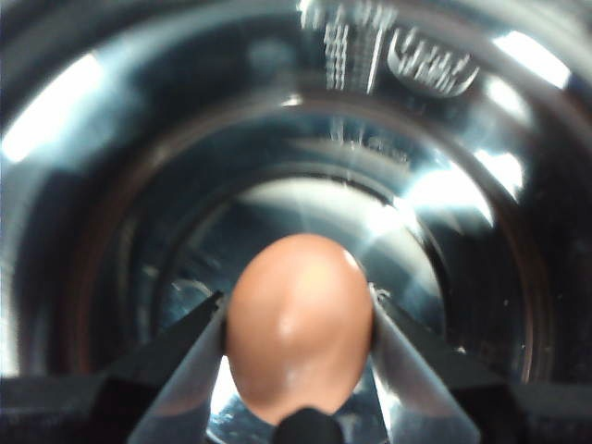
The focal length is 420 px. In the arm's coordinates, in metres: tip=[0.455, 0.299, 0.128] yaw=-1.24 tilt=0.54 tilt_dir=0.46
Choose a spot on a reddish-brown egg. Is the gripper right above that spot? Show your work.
Reddish-brown egg: at (298, 351)
Where the gripper would land: (306, 321)
Offset right in the picture ≈ -0.001 m
Offset up in the picture ≈ -0.005 m
Picture right, in the arm's axes = (cos(yaw), sin(yaw)) = (cos(-1.24), sin(-1.24)) = (0.325, -0.946)
Picture up, in the arm's axes = (-sin(yaw), cos(yaw)) = (0.946, 0.325)
Move = offset right × picture right + offset up × picture up = -0.001 × (0.325, -0.946) + (-0.005) × (0.946, 0.325) = (-0.005, -0.001) m
New position = tip + move = (0.455, 0.299) + (-0.005, -0.001) = (0.450, 0.298) m
Distance to move = √((-0.005)² + (-0.001)²) = 0.005 m
Lined up (within 0.02 m)? 0.005 < 0.02, so yes
